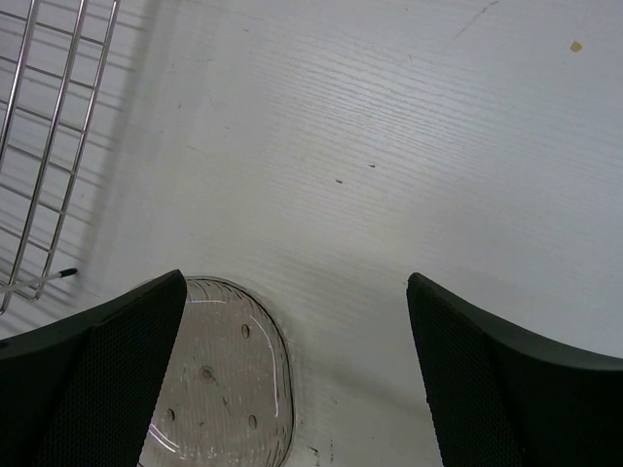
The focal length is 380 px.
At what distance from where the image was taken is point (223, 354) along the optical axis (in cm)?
26.5

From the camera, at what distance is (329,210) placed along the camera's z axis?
241mm

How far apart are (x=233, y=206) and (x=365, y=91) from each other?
0.11 m

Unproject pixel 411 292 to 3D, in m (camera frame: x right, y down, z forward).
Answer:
(0.038, 0.020, 0.146)

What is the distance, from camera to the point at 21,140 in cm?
31.1

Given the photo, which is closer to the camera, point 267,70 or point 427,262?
point 427,262

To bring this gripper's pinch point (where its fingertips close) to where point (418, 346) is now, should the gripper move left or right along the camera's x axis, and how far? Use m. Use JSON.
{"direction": "right", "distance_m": 0.044}

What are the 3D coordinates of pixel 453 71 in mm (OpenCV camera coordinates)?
(81, -96, 217)

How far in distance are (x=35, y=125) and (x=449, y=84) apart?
0.32 metres

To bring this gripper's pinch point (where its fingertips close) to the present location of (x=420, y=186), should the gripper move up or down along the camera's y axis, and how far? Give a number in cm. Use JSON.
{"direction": "up", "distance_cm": 4.8}

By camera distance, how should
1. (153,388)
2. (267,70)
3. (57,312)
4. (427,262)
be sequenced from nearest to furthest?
1. (153,388)
2. (427,262)
3. (267,70)
4. (57,312)

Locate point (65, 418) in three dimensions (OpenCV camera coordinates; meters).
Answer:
(-0.050, 0.037, 0.077)

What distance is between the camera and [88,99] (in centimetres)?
29.1

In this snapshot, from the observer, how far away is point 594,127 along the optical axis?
19.9 centimetres

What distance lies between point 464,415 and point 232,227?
0.647ft

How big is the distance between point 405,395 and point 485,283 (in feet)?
0.27

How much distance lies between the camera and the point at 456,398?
0.10 metres

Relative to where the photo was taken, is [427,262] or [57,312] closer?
[427,262]

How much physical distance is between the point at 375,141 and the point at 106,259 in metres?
0.22

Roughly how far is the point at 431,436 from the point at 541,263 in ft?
0.40

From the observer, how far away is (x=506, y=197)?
0.21 meters

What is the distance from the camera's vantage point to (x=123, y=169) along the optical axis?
0.28 m

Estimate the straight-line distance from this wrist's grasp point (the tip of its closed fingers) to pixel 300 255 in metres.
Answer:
0.10

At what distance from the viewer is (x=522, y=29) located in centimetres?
20.6

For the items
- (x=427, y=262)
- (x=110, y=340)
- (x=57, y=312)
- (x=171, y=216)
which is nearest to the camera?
(x=110, y=340)

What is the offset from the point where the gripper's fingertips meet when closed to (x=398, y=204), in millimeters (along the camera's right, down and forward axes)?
(58, -37, 79)

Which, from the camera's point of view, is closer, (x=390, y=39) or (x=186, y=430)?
(x=390, y=39)
